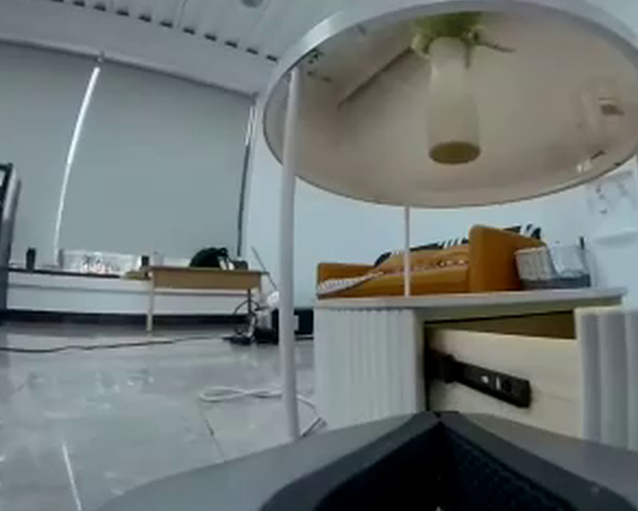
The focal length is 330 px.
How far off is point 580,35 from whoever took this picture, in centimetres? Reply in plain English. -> The estimated depth of point 580,35 from the camera is 18.9 centimetres.
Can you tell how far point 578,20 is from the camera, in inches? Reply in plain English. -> Point 578,20 appears at a camera distance of 6.9 inches.
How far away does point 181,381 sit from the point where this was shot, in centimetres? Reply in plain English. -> The range from the camera to point 181,381 is 79.7 centimetres.
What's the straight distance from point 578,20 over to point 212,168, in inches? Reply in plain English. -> Measured in 3D, the distance from point 578,20 to point 212,168 is 143.4 inches.
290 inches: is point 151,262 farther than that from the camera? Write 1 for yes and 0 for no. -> 0
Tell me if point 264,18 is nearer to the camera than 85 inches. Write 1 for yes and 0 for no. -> 0
